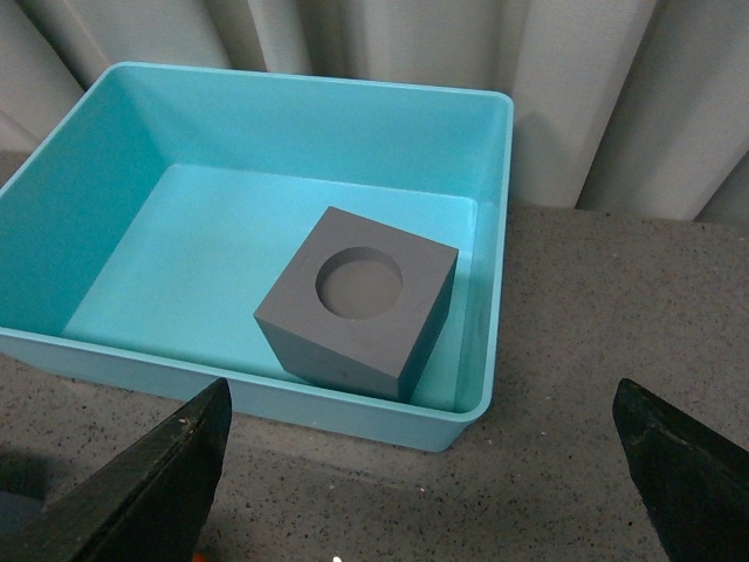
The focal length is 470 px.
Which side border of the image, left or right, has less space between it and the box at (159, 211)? Left.
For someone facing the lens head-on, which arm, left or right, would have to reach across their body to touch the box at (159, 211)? Left.
